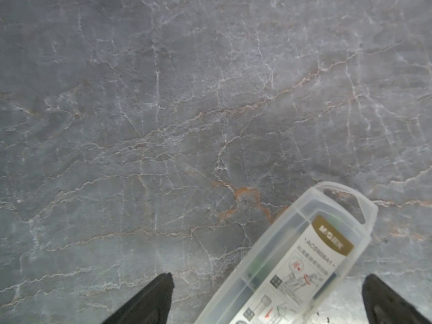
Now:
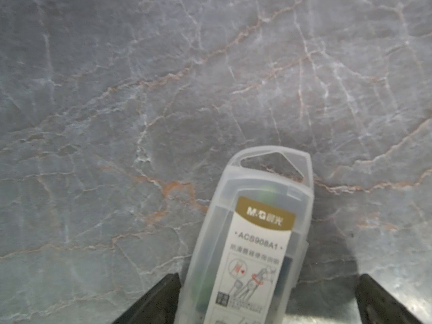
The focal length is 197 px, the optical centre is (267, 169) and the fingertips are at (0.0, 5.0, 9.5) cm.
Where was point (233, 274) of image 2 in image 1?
[291, 267]
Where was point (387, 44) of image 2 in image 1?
[419, 92]
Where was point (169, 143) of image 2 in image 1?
[242, 157]
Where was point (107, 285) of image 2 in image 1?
[183, 266]
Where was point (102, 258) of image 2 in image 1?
[181, 243]
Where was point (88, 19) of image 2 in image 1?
[190, 62]
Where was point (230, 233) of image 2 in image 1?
[301, 237]
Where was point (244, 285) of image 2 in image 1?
[295, 278]
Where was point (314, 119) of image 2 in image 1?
[358, 146]
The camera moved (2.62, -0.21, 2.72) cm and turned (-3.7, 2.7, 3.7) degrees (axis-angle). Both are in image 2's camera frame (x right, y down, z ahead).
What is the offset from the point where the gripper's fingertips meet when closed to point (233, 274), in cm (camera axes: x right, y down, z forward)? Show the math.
Same point in image 1: (291, 267)
Lens distortion: small
Corrected for the turn = (291, 267) rotated by (3.7, -2.7, -3.7) degrees = (287, 250)
Disparity in x = 287 − 233 = 54 px
Pixels from centre = 287 − 267 = 20 px
Depth = (focal length × move right − pixels from centre × move ahead) / disparity = (197 × 2.62 − 20 × 2.72) / 54 = (516.14 − 54.4) / 54 = 461.74 / 54 = 8.6 cm
Right of the camera ≈ -1.5 cm
Down from the camera ≈ 4.3 cm
Offset = (right, down, depth) − fingertips = (-1.5, 4.3, 8.6) − (0.0, 5.0, 9.5) = (-1.5, -0.7, -0.9) cm
Between the fingers? maybe
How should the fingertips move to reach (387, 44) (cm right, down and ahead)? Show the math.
Same point in image 1: (419, 92)
Lens distortion: small
Corrected for the turn = (419, 92) rotated by (3.7, -2.7, -3.7) degrees = (403, 70)
Disparity in y = 70 − 44 = 26 px
Pixels from centre = 70 − 169 = -99 px
Depth = (focal length × move down − pixels from centre × move ahead) / disparity = (197 × (-0.21) − (-99) × 2.72) / 26 = (-41.37 − (-269.28)) / 26 = 227.91 / 26 = 8.8 cm
Right of the camera ≈ 5.3 cm
Down from the camera ≈ -5.2 cm
Offset = (right, down, depth) − fingertips = (5.3, -5.2, 8.8) − (0.0, 5.0, 9.5) = (5.3, -10.2, -0.7) cm
Between the fingers? no
